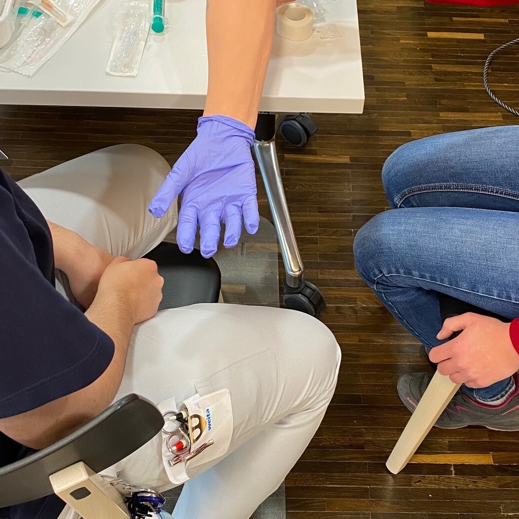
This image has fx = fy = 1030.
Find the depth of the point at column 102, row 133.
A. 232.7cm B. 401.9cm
A
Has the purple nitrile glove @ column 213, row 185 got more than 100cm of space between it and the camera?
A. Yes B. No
A
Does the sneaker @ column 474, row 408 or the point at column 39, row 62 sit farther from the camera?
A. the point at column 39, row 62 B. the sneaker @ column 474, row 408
B
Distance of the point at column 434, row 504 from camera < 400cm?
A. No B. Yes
B
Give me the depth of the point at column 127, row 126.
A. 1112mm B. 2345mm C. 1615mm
B
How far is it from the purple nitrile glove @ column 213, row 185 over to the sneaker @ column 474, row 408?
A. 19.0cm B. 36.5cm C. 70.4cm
C
